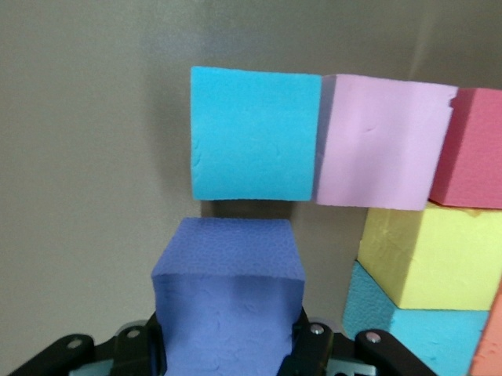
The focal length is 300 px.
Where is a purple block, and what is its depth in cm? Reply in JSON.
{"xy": [229, 276], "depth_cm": 10.8}
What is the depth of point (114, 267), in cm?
21.5
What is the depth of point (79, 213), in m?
0.202
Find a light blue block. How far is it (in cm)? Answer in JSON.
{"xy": [255, 117], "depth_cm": 13.4}
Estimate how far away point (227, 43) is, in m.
0.181
